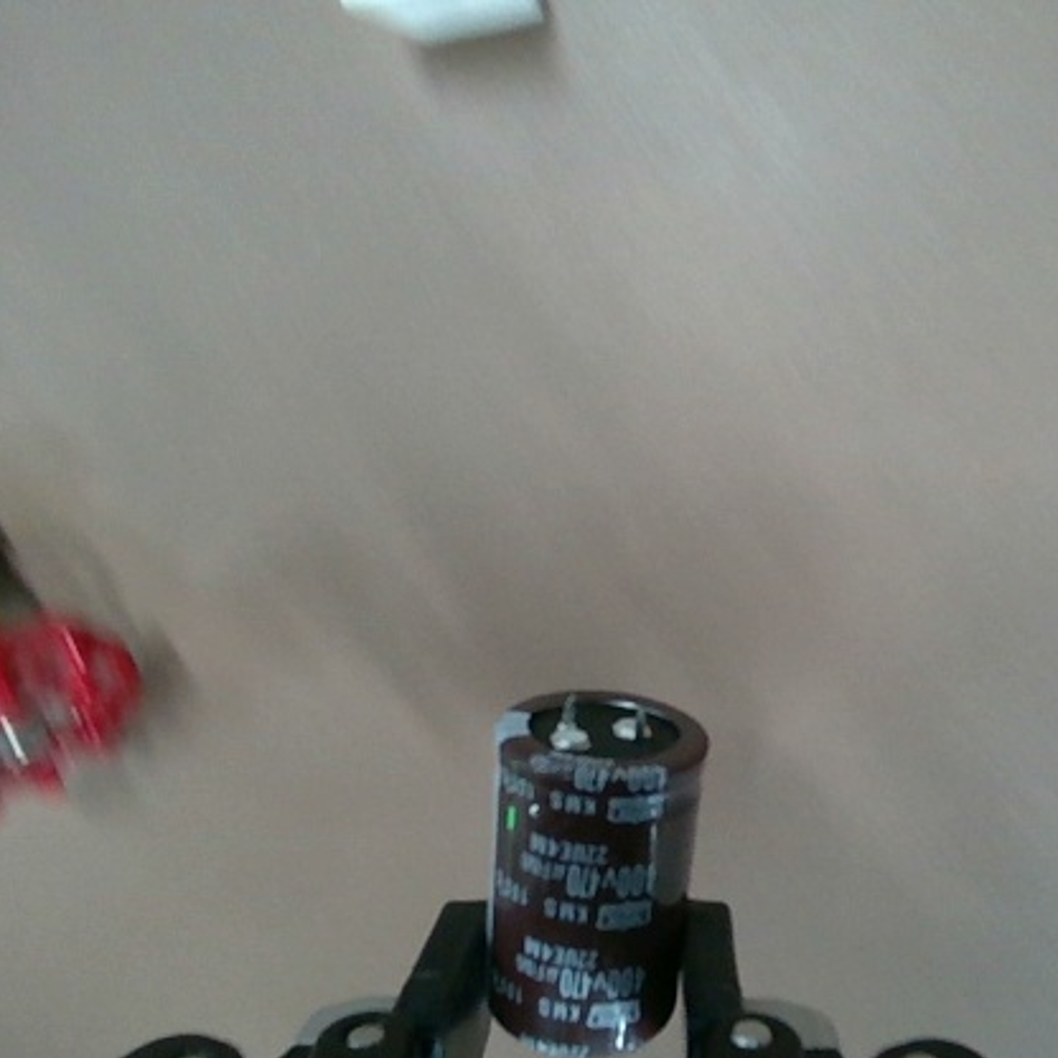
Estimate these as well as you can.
In the real world, how wide is the dark maroon electrolytic capacitor @ column 598, row 764? Report lengths in inches. Roughly is fine. Don't use digits. -> One inch
how long is the dark maroon electrolytic capacitor @ column 598, row 764 actually, not in the image
Report lengths in inches. Roughly is fine. Don't use digits. -> Two inches
